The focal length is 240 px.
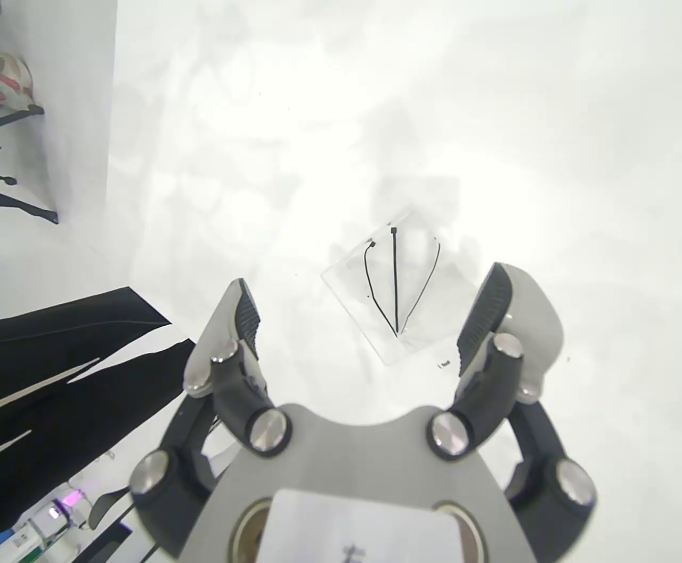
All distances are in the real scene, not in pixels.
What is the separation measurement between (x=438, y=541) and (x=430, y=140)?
20.3 cm

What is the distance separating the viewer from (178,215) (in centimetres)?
28.5

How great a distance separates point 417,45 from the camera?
0.562ft

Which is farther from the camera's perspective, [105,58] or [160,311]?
[105,58]

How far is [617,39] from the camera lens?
139 mm

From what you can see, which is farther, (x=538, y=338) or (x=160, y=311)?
(x=160, y=311)

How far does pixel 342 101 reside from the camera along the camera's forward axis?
0.640 feet

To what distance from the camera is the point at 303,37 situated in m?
0.20

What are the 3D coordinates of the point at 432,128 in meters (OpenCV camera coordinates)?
(0.053, -0.102, 0.178)

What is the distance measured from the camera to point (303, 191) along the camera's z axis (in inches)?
8.78

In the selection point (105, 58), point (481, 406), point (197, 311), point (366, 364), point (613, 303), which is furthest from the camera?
point (105, 58)

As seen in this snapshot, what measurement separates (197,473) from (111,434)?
753 millimetres

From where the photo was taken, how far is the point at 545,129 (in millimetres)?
157

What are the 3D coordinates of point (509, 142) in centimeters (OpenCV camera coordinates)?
(10.3, -8.4, 16.5)

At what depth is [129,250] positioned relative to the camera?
1.099ft

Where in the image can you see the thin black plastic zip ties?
(395,276)

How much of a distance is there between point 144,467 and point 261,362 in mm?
253

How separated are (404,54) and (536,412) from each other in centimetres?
22.6
